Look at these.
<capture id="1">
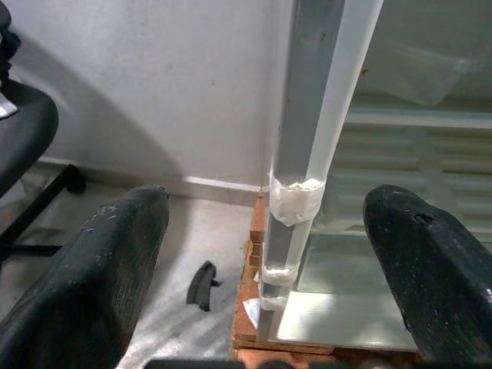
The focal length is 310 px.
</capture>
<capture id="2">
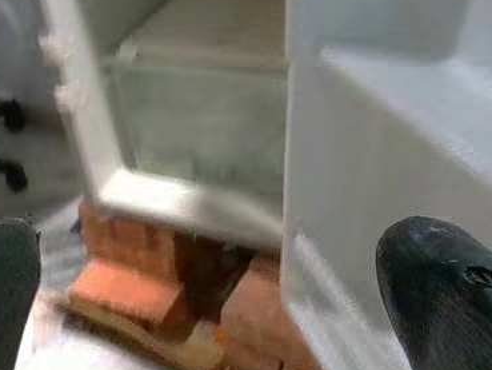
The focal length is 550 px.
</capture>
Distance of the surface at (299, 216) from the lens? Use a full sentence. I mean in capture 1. The distance between the lens and the surface at (299, 216) is 20.4 cm.
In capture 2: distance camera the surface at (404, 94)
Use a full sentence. The surface at (404, 94) lies at roughly 39.8 cm from the camera.
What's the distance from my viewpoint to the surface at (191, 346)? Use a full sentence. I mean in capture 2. Looking through the camera, the surface at (191, 346) is about 93.8 cm away.
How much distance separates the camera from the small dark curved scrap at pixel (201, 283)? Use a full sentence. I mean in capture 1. Along the camera's viewing axis, the small dark curved scrap at pixel (201, 283) is 80.7 cm out.
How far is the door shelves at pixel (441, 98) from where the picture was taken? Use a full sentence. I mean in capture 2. The estimated depth of the door shelves at pixel (441, 98) from the camera is 38.8 cm.
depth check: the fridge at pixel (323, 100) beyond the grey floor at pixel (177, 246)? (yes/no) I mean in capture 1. no
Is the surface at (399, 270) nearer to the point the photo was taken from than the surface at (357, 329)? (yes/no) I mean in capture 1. yes
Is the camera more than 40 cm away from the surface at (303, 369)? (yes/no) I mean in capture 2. yes
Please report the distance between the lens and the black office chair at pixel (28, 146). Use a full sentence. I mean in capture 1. The camera's distance to the black office chair at pixel (28, 146) comes out to 51.9 cm.
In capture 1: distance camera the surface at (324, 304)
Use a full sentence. The distance from the camera to the surface at (324, 304) is 54.5 cm.
